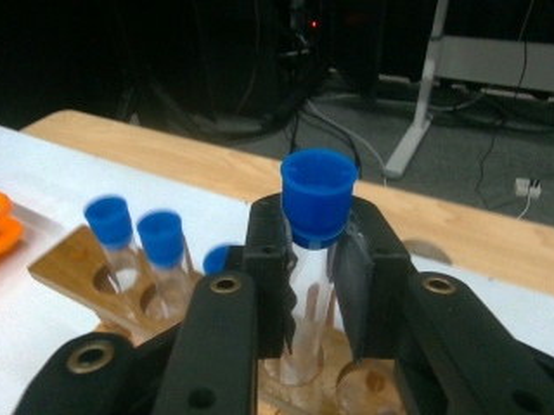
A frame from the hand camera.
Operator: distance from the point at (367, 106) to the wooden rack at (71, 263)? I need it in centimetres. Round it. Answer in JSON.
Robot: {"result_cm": 181}
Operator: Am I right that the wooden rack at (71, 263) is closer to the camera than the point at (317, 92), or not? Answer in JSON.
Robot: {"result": true}
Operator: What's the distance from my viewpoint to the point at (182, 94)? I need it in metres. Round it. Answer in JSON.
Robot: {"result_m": 1.53}
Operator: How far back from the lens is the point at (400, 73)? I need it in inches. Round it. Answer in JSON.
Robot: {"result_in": 78}
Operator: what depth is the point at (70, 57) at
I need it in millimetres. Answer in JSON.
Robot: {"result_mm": 1277}
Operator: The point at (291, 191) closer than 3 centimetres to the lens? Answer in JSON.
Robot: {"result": false}
